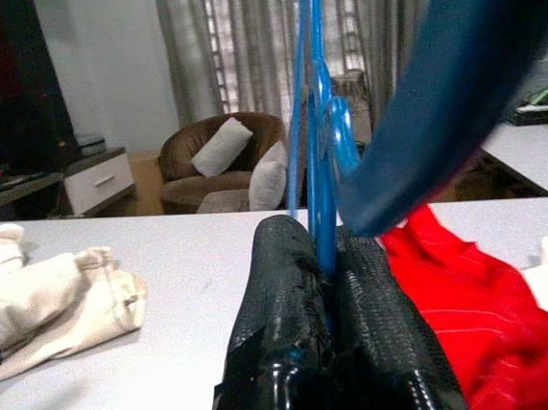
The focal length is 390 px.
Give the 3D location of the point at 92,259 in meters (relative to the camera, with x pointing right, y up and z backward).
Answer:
(-0.247, -0.074, -0.534)

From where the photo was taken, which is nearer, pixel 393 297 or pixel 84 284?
pixel 393 297

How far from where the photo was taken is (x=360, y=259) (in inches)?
2.95

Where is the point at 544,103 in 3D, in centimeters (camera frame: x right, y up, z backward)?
(81.2, 30.4, -115.0)

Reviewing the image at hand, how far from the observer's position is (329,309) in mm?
71

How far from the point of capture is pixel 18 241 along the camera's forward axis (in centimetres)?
66.4

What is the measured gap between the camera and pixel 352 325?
6.2cm

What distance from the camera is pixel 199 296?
0.486m

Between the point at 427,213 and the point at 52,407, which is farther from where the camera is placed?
the point at 427,213

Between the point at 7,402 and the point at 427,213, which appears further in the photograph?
the point at 427,213

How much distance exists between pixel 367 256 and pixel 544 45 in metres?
0.046

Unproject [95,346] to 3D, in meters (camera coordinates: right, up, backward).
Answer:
(-0.191, -0.151, -0.419)

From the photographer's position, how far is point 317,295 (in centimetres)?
6.3

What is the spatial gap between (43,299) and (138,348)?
12.4cm

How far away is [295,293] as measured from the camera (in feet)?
0.201

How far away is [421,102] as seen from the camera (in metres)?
0.043

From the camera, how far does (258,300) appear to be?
63mm

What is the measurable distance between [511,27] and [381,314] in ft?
0.141

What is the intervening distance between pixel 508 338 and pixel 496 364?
1.6 centimetres

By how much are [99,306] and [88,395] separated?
0.122 meters

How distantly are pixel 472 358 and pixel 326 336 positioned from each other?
0.151 m

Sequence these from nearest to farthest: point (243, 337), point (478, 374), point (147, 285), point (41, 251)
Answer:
point (243, 337)
point (478, 374)
point (147, 285)
point (41, 251)

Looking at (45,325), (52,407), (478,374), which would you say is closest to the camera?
(478,374)
